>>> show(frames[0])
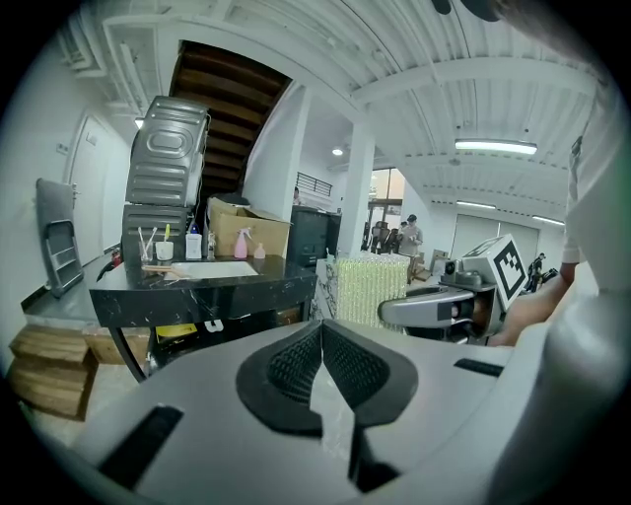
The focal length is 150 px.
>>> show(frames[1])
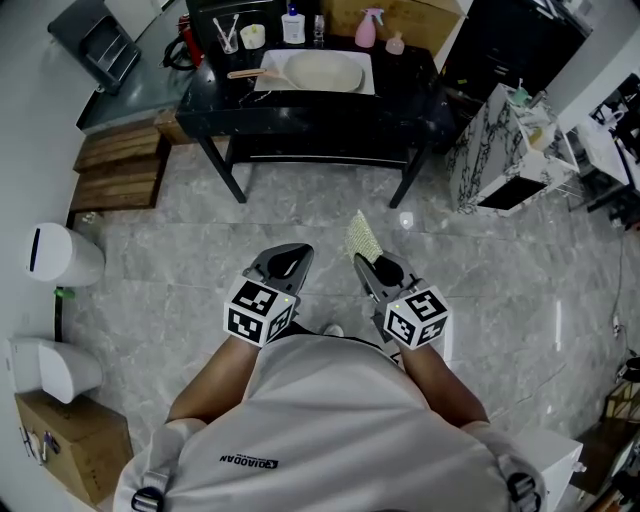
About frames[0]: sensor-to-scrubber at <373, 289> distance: 17 cm.
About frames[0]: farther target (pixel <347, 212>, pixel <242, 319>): Pixel <347, 212>.
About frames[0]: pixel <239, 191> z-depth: 267 cm.
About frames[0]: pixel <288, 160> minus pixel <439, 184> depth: -220 cm.
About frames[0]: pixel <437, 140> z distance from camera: 181 cm.
